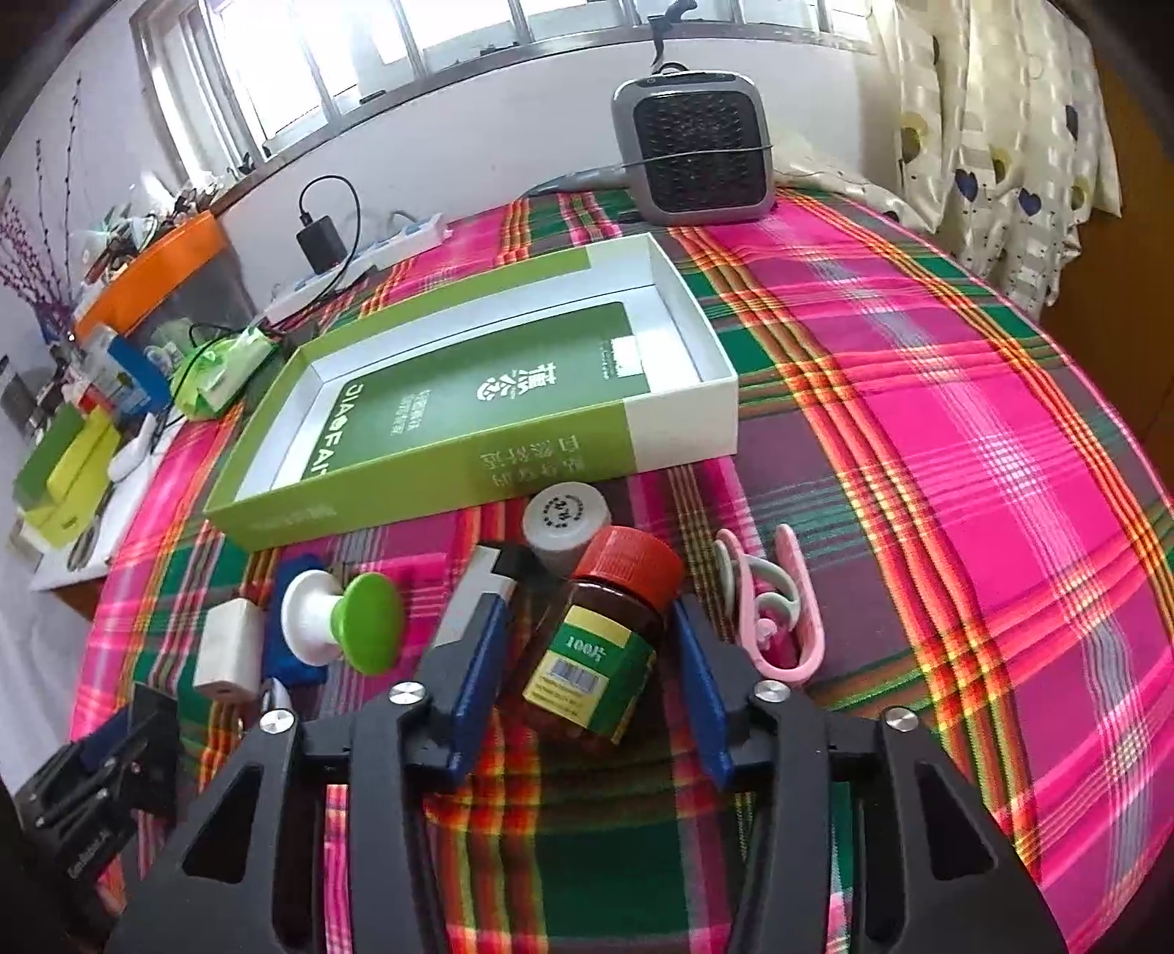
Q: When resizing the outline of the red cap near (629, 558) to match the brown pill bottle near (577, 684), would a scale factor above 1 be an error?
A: no
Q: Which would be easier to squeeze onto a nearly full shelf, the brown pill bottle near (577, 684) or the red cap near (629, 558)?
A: the red cap
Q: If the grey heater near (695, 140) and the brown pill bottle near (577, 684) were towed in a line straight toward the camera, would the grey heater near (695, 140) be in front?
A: no
